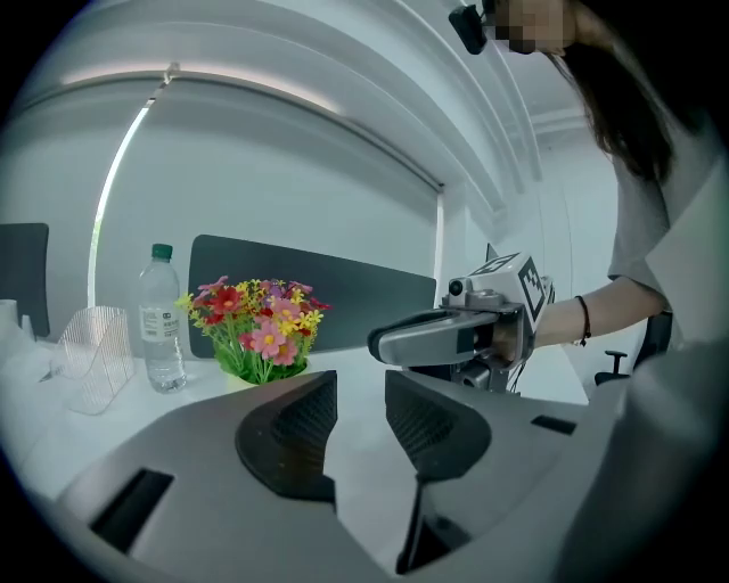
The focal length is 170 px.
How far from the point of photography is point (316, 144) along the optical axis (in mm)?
566

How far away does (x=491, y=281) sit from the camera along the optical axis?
0.488 feet

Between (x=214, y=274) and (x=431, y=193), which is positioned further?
(x=431, y=193)

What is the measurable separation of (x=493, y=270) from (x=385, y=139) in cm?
95.4

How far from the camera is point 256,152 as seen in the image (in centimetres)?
45.4

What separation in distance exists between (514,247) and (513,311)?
170.7cm

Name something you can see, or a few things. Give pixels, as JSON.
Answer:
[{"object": "flowers", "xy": [252, 326]}]

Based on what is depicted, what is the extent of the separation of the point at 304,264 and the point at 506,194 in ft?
6.406

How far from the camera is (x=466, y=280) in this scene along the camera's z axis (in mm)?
174

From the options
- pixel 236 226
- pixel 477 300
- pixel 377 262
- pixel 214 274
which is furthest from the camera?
pixel 377 262

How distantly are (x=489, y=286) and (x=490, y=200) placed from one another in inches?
64.67

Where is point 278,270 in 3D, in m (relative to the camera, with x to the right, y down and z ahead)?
(-0.171, -0.041, 0.318)

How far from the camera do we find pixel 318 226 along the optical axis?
0.611m

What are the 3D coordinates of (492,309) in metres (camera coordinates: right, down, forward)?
(0.111, 0.016, 0.130)

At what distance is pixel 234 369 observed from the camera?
15.1 centimetres

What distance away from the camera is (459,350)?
10.1 cm

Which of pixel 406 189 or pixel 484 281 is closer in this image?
pixel 484 281

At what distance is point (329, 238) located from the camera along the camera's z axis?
2.106 feet
